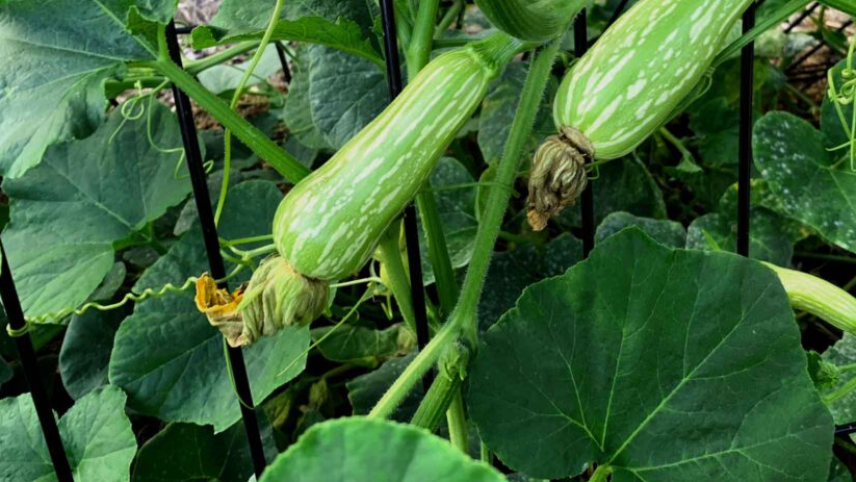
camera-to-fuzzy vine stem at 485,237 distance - 32 inches
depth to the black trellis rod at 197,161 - 32 inches
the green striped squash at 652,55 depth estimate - 30 inches
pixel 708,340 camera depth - 32 inches
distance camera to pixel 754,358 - 32 inches
